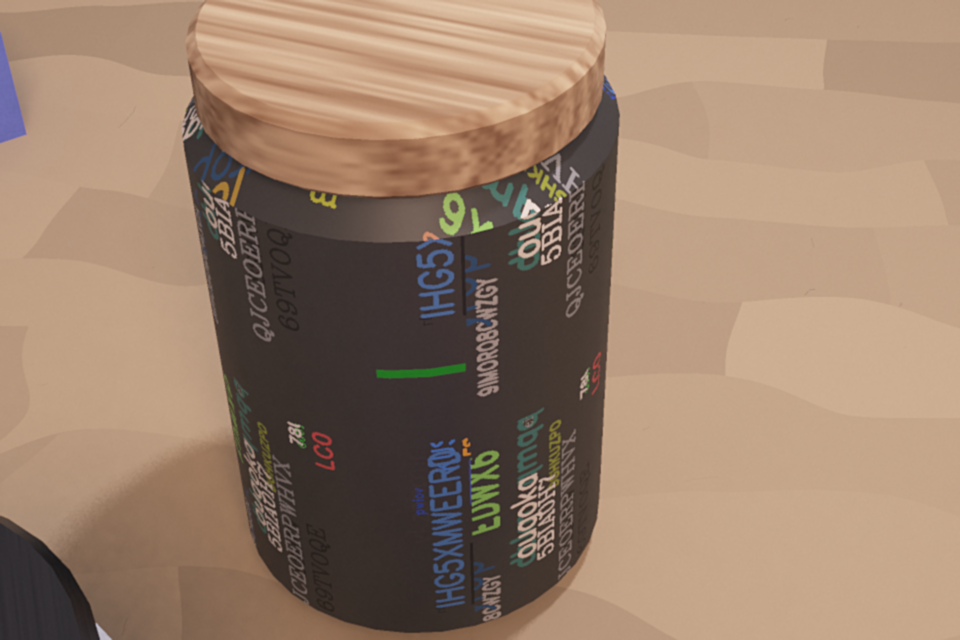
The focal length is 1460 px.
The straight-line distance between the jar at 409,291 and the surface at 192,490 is 12 centimeters.
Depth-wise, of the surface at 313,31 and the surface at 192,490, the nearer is the surface at 313,31.
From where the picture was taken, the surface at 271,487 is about 30 centimeters away.
